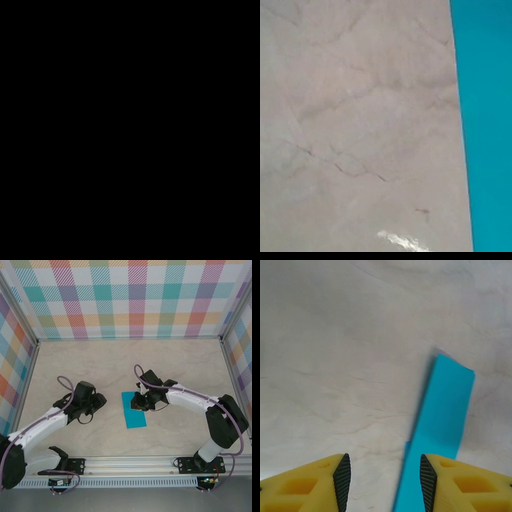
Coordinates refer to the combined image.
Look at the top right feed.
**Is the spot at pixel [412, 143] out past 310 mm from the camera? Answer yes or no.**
No.

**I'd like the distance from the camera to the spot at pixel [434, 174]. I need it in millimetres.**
192 mm.

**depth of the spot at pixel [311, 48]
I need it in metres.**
0.217 m.

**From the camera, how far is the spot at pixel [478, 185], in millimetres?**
178 mm.

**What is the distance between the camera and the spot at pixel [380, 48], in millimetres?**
188 mm.

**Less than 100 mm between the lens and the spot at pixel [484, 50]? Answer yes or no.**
No.

